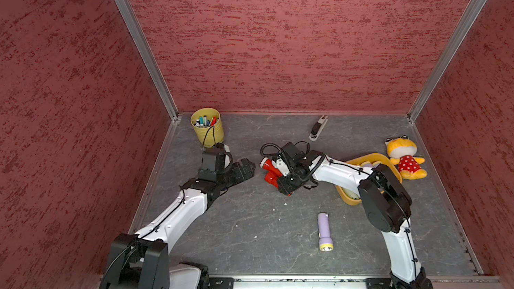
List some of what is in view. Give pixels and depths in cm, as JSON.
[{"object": "purple flashlight front", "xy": [326, 243], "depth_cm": 81.8}, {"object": "black beige stapler", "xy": [317, 128], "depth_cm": 111.7}]
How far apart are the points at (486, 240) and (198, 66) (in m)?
1.238
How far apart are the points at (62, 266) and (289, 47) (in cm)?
96.4
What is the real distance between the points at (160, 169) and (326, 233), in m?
0.724
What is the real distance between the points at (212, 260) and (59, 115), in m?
0.595
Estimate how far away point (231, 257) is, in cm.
82.1
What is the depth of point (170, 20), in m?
0.911
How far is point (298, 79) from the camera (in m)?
1.106
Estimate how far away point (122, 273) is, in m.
0.418
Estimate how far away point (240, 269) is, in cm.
79.8
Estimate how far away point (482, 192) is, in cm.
84.4
